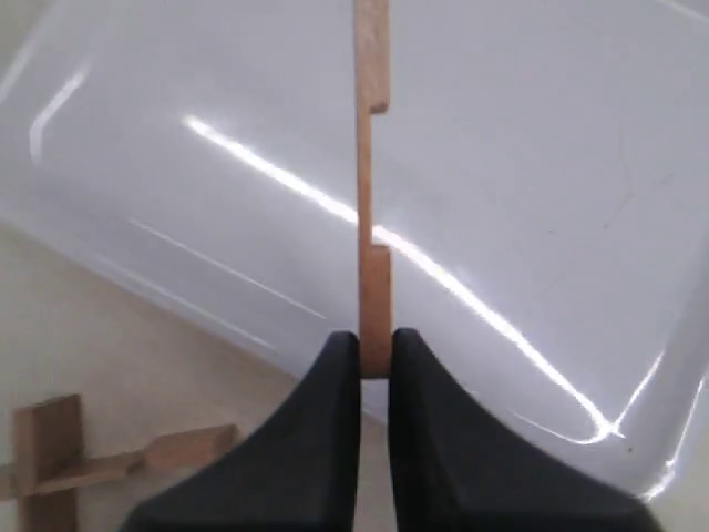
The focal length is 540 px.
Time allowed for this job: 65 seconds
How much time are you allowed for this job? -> 65 seconds
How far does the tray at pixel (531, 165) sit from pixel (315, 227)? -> About 81 millimeters apart.
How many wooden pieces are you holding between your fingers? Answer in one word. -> One
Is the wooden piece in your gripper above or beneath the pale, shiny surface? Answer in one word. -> Above
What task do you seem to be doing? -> Handling notched wooden pieces near a white tray.
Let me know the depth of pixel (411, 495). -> Roughly 79 millimeters.
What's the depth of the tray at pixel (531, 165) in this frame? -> About 198 millimeters from the camera.
